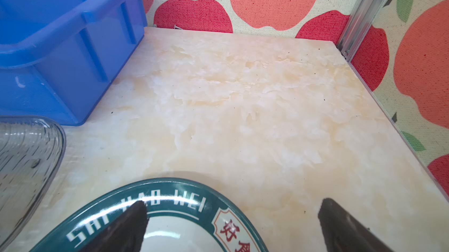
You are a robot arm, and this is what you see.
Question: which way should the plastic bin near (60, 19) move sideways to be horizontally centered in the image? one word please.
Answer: right

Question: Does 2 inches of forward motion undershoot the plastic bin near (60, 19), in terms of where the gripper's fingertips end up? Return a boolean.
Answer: true

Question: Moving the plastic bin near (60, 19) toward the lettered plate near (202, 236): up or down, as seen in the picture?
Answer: down

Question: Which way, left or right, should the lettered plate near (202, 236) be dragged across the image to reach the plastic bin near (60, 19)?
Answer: left

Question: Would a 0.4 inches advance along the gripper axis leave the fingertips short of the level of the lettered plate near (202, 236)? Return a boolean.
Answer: true

